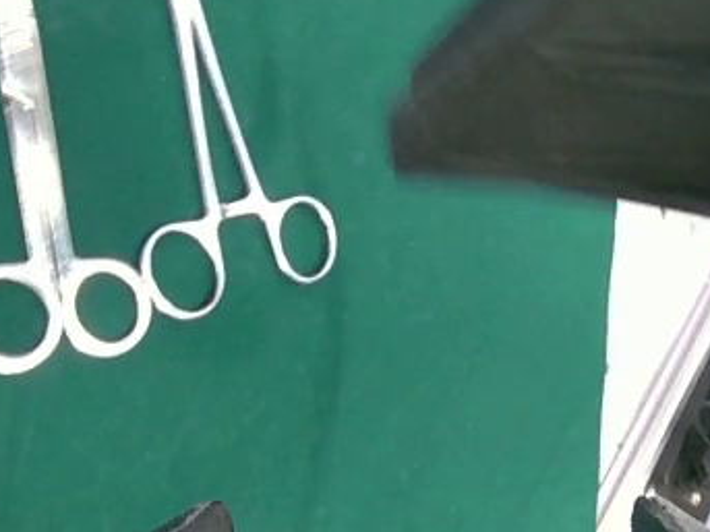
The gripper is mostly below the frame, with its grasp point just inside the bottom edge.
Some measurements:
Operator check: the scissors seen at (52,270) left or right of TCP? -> left
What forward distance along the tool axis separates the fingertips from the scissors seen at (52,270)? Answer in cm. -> 9.3
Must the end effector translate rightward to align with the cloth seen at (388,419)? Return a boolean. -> false
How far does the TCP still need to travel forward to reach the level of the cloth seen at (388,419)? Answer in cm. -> 12.4
